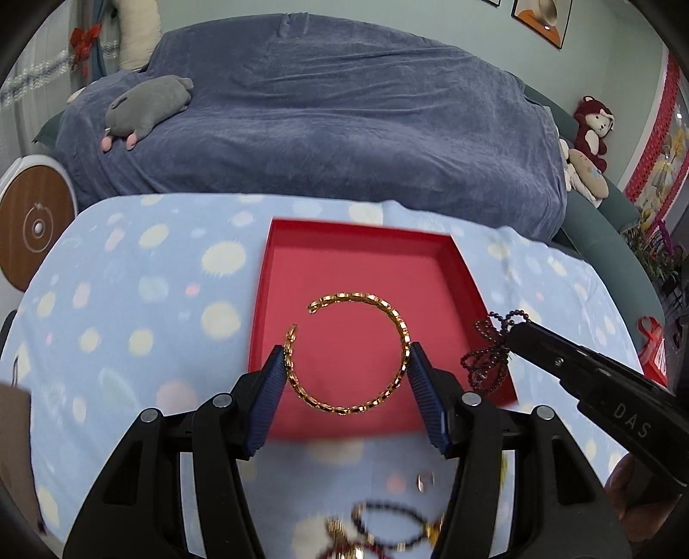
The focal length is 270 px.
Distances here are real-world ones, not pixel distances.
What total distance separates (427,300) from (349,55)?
3.781ft

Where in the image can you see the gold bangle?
(389, 312)

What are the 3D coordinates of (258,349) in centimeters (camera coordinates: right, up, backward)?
(-7.8, -6.4, -22.5)

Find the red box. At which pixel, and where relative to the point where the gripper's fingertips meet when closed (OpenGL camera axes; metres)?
(366,275), offset (0.027, 0.039, -0.203)

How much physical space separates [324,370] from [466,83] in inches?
56.62

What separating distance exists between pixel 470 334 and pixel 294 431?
0.728 ft

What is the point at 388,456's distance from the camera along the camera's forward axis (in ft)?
0.644

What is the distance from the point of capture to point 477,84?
974 millimetres

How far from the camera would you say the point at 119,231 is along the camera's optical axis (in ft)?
1.018

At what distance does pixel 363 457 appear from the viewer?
0.635 feet

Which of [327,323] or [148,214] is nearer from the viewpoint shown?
[327,323]

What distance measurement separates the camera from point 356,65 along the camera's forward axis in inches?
34.82

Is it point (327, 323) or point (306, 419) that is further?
point (327, 323)

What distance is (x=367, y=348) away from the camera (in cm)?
26.8

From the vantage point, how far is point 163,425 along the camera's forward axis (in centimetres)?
6.0

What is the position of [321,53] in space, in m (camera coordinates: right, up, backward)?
(-0.105, 0.989, -0.840)

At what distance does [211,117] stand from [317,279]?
916 mm

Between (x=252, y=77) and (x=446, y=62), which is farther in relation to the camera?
(x=446, y=62)

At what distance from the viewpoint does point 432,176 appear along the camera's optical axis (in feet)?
2.669
